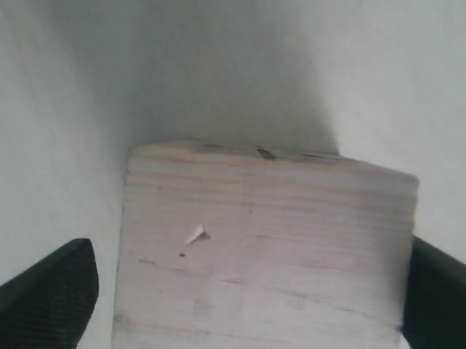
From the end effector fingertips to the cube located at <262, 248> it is 31 mm.
